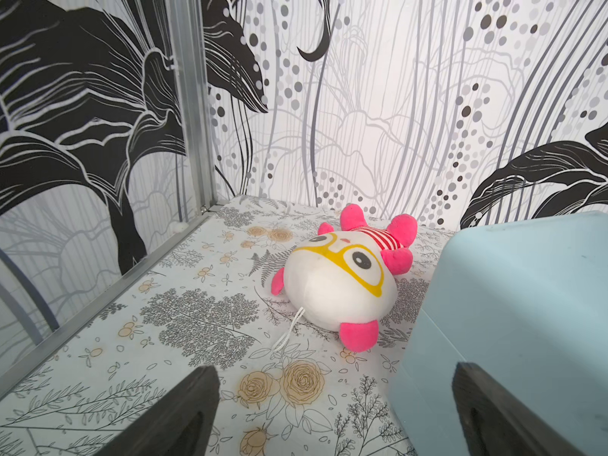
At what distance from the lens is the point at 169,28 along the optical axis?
41.5 cm

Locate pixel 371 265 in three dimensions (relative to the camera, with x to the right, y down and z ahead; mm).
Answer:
(71, 36, 260)

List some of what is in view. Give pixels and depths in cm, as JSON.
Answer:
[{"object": "drawer", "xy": [555, 315], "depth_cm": 8.9}]

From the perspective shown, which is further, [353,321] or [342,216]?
[342,216]

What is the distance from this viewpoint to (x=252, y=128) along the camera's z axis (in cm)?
49.5

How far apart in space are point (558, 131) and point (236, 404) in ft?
1.953

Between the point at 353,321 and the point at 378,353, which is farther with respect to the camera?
the point at 378,353

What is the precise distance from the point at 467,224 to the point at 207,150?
533 millimetres

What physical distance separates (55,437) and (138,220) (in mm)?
272

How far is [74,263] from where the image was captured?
0.333 meters

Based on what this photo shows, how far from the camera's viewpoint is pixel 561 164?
41.2 cm

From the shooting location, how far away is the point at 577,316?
0.279 feet

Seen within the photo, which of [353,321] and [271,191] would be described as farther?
[271,191]

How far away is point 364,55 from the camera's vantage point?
0.408 metres

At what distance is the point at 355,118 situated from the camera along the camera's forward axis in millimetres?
451

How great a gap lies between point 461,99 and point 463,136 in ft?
0.189

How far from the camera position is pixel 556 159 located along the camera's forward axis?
41.0cm

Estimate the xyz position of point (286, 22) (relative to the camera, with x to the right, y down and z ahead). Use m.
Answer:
(-0.025, -0.303, 0.412)
